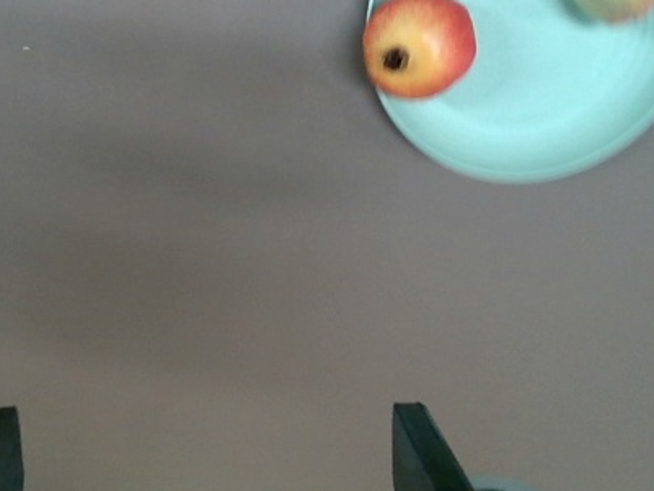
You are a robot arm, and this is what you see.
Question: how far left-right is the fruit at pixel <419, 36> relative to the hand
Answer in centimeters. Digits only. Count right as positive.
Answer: +12.8

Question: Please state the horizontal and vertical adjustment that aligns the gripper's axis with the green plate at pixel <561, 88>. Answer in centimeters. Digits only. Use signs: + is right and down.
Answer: (+24.9, -9.6)

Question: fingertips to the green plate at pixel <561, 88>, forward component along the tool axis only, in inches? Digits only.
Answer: 12.5

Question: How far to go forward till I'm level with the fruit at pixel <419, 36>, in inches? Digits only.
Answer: 10.7

